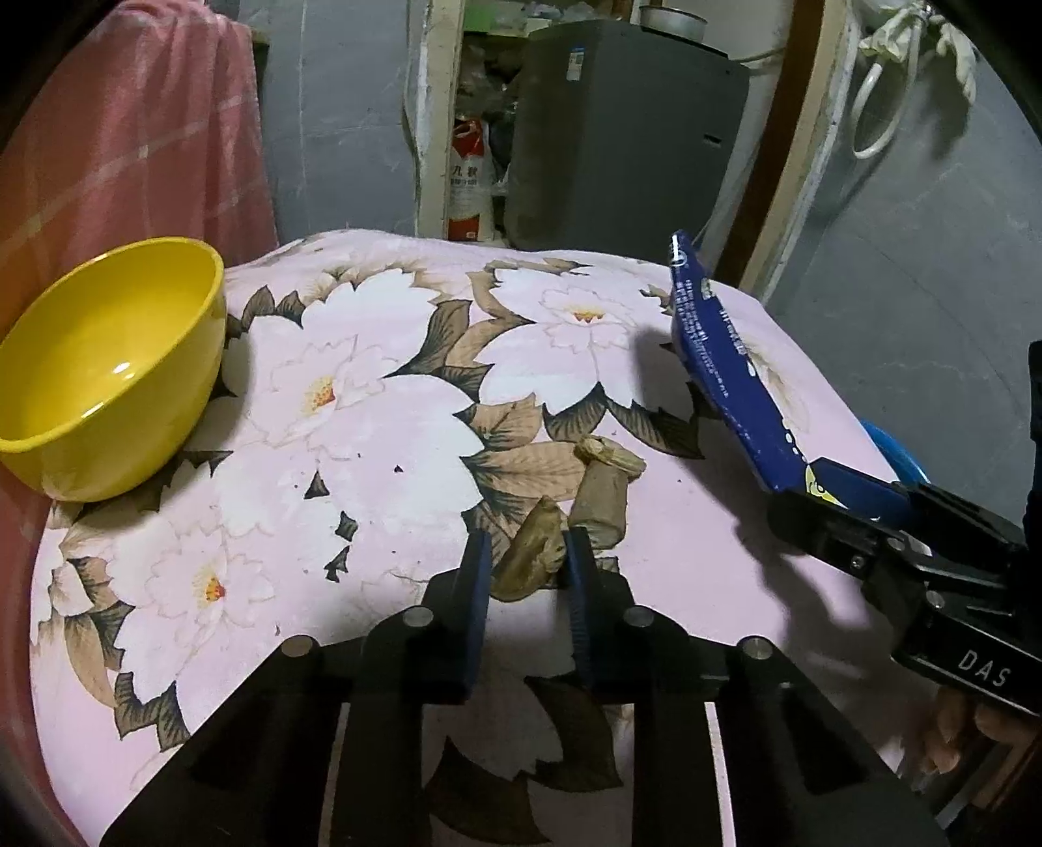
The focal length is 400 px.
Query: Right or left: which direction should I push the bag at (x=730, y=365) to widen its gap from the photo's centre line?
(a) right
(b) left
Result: a
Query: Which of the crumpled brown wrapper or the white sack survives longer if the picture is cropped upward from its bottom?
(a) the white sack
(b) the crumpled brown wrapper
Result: a
